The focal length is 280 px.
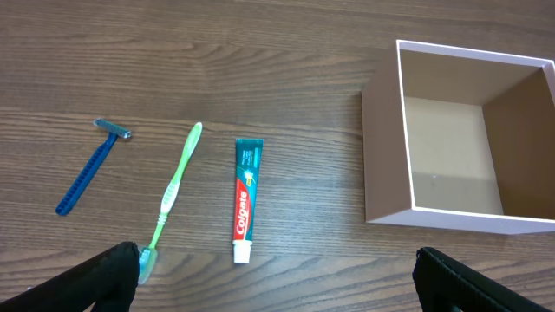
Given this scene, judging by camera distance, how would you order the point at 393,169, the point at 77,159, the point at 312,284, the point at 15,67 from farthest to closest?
the point at 15,67 → the point at 77,159 → the point at 312,284 → the point at 393,169

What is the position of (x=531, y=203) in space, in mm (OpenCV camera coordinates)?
(292, 54, 323)

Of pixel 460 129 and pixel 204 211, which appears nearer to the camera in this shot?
pixel 204 211

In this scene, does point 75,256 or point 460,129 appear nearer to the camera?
point 75,256

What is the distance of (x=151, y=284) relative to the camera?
11.42 inches

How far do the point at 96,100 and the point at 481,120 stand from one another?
529mm

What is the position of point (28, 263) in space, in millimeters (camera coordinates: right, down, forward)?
(-257, 109, 286)

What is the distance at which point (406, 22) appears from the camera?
0.456 meters

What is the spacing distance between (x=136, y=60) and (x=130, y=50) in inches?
0.75

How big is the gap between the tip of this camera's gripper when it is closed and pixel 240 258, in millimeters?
223

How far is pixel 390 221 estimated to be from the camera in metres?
0.315

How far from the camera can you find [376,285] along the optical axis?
0.312 m

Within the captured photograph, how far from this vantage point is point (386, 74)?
1.048 ft

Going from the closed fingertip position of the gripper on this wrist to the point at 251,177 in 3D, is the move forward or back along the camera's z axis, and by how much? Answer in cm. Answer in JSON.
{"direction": "forward", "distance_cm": 22.9}

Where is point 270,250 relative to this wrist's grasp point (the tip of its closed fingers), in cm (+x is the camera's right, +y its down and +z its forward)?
(-0.8, 7.1, 21.9)

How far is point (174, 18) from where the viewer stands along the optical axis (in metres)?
0.413

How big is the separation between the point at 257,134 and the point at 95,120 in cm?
19.4

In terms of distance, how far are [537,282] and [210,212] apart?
0.394 meters

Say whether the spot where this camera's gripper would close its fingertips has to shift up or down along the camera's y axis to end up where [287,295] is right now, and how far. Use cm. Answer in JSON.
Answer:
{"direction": "down", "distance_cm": 11.4}

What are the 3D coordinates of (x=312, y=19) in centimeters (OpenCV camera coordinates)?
(5.3, -21.5, 43.9)

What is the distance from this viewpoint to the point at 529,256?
342 mm

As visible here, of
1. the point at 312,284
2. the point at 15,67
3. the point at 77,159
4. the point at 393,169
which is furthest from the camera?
the point at 15,67

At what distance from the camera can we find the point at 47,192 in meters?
0.311

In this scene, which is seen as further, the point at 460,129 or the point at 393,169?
the point at 460,129

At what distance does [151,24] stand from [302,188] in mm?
320

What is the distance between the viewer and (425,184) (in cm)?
36.0

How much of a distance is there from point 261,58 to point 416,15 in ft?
0.910
